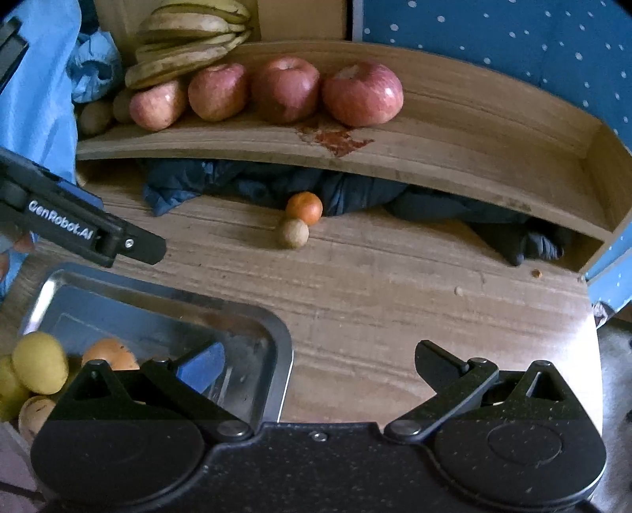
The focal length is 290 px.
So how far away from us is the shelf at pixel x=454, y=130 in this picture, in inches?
9.4 inches or so.

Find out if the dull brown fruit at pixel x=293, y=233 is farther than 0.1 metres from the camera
yes

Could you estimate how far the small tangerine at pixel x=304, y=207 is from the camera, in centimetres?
Its depth is about 24.8 centimetres.

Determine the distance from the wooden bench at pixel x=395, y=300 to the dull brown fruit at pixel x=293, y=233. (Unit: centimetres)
Best guess: 9.6 centimetres.

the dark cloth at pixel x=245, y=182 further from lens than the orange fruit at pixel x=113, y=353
yes

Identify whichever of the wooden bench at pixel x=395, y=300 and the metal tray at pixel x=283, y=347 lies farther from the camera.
I'd go with the wooden bench.

